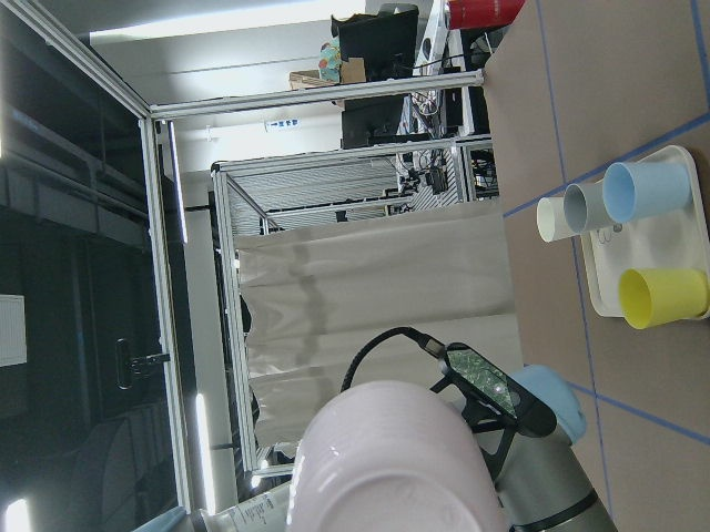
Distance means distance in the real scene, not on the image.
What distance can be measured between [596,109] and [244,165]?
1510 mm

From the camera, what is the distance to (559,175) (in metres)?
1.000

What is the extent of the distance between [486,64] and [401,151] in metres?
0.725

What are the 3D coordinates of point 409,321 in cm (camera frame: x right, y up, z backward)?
(20.4, -21.9, -195.2)

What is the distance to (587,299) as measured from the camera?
3.100 feet

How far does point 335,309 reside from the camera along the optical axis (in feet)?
6.415

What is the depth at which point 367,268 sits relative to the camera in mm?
1960

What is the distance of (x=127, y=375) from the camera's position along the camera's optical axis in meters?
1.276

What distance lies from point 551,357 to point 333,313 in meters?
0.963

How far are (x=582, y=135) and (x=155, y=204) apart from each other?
1021 mm

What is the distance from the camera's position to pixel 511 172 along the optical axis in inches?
49.59

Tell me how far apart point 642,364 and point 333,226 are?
132.8 cm

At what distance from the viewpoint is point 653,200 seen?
24.11 inches

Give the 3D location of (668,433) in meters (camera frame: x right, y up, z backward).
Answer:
(0.453, -0.246, -0.741)

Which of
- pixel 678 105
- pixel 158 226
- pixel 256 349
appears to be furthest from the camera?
pixel 256 349

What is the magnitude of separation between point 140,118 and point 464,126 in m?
1.244

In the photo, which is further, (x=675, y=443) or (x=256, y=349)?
(x=256, y=349)

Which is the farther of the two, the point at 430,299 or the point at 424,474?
the point at 430,299

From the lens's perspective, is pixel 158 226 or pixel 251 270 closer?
pixel 158 226

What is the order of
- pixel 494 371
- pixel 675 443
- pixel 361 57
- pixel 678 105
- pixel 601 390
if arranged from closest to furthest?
1. pixel 494 371
2. pixel 678 105
3. pixel 675 443
4. pixel 601 390
5. pixel 361 57

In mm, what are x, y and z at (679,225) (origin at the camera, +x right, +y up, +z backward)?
(418, 50, -663)

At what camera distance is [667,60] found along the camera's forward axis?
64.9 centimetres

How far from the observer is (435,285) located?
1.958 metres
